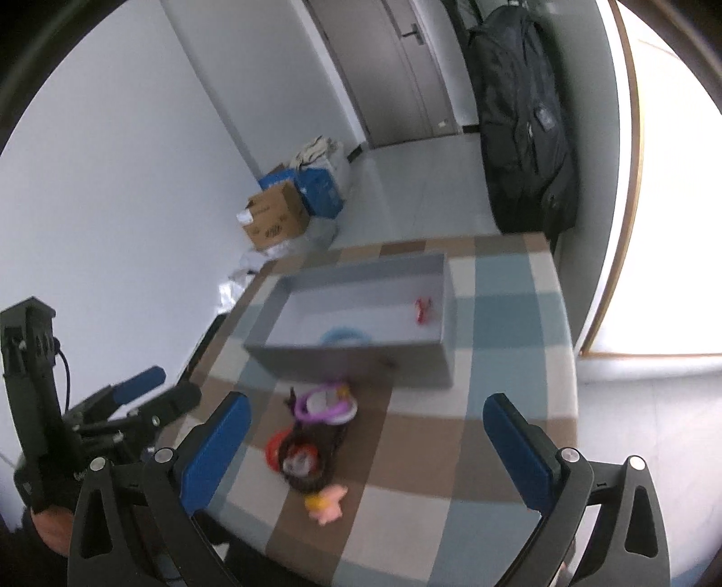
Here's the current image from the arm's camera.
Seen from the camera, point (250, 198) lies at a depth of 121.0 centimetres.
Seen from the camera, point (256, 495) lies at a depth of 19.3 centimetres.
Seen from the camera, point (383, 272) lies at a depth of 26.2 centimetres.
